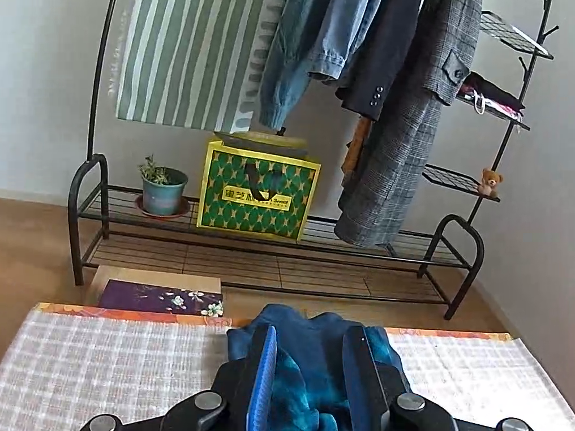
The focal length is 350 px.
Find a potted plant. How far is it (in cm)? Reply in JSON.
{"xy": [162, 184], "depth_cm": 99.1}
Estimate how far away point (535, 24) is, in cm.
122.0
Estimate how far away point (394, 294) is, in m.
1.431
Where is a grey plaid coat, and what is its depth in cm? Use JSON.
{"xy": [376, 199], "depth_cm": 95.1}
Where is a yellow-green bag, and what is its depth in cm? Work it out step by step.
Location: (260, 194)
Edge pixels: (202, 181), (309, 206)
Span in the image = sqrt((309 - 202)**2 + (206 - 181)**2) = 110 px
Real span ~ 32.9 cm
Depth = focal length * real span / span in the image = 350 * 32.9 / 110 = 104.7 cm
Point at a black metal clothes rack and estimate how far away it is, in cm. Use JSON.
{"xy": [417, 253], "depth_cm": 135.8}
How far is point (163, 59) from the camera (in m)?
0.806
